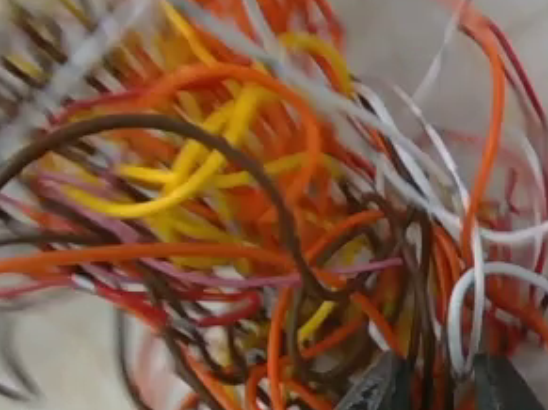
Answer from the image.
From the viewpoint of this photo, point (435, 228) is 15.4 cm away.
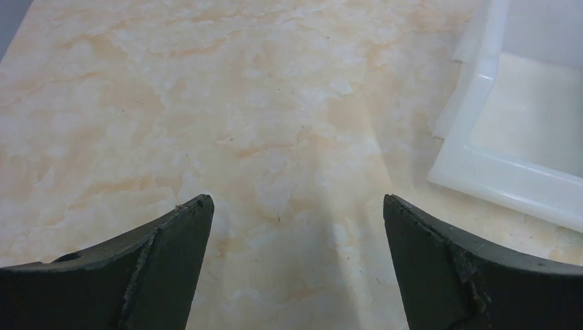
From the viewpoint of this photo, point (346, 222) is 20.1 cm away.
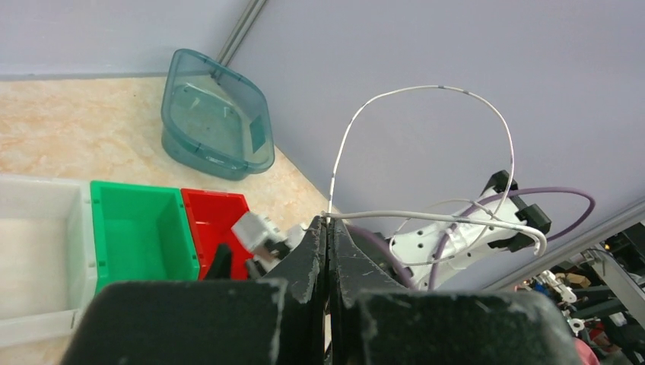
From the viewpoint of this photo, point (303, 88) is 94.2 cm away.
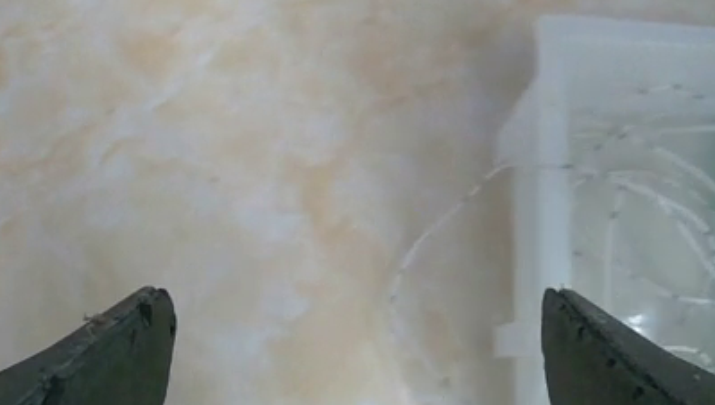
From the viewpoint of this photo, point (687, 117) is 36.4 cm away.
